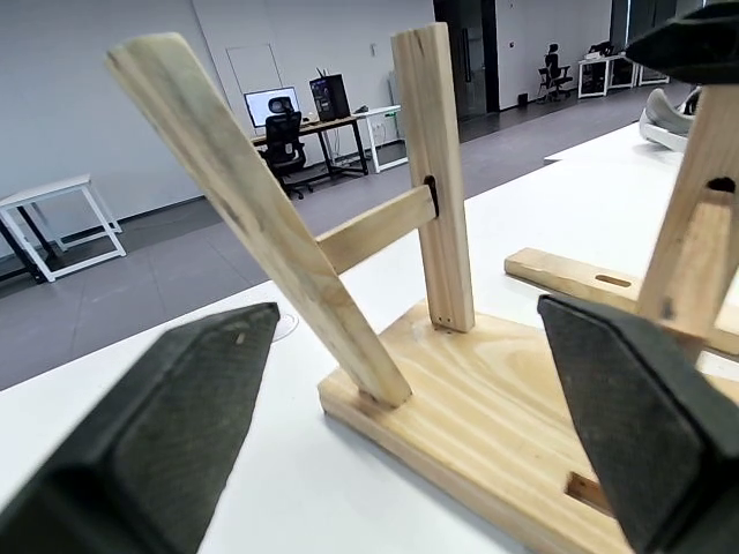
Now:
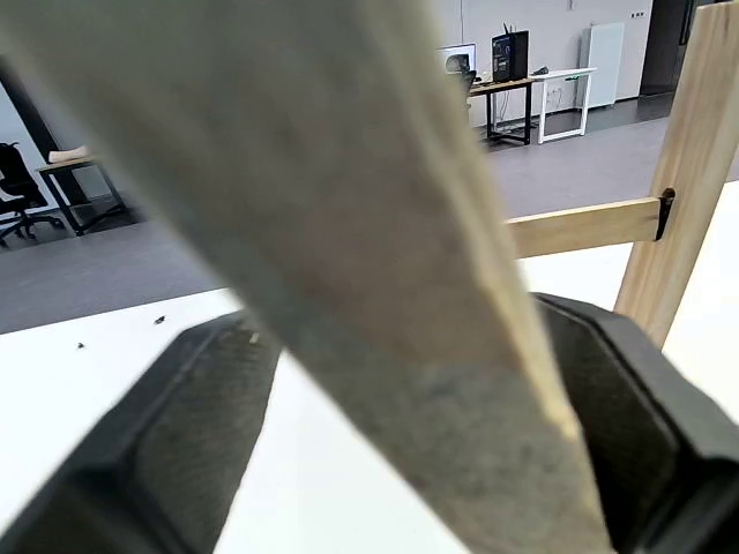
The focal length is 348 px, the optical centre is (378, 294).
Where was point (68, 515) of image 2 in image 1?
on the gripper
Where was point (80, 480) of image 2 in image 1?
on the gripper
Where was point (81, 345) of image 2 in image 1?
out of view
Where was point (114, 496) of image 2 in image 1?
on the gripper
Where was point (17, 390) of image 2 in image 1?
out of view
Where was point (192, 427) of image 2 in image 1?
on the gripper
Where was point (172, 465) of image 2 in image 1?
on the gripper
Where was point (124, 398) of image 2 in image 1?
on the gripper
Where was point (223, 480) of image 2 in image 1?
on the gripper
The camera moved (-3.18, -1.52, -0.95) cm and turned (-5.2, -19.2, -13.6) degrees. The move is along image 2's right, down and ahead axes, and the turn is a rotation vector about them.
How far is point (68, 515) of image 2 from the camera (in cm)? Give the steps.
Match in image 1: it moves with the camera, so can't triangulate
Estimated depth ≈ 4.3 cm
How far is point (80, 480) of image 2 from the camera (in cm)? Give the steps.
Match in image 1: it moves with the camera, so can't triangulate
Estimated depth ≈ 4.4 cm
